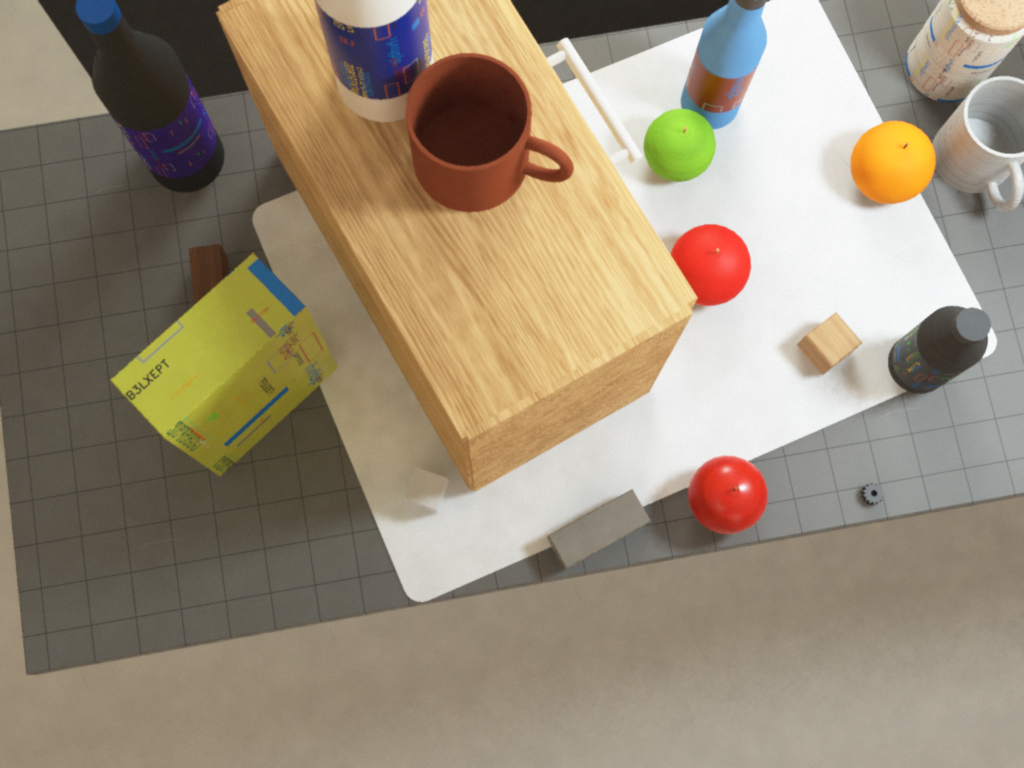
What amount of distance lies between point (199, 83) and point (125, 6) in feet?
0.821

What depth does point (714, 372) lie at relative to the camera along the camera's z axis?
1248mm

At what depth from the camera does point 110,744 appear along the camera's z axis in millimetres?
1938

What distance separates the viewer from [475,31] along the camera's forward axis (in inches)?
39.78

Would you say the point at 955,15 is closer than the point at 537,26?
Yes

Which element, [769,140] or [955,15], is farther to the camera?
[769,140]

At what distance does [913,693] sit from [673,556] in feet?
3.080

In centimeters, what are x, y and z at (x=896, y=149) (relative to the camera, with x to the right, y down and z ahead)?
(36.4, -22.2, 122.1)

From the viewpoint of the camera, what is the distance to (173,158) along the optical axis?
1199 millimetres

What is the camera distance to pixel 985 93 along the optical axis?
1.246m

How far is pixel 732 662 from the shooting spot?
1.975m

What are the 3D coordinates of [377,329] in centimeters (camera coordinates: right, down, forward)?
(-13.0, -5.3, 124.6)

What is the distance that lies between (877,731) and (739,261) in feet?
3.430

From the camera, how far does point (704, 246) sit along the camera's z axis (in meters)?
1.201

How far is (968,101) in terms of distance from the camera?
1212mm

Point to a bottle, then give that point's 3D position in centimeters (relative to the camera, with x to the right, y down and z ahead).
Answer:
(152, 100), at (-30.5, -24.0, 109.4)

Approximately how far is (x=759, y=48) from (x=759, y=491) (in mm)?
398

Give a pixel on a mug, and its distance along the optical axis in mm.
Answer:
(995, 131), 1302 mm

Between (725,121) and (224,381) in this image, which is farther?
(725,121)
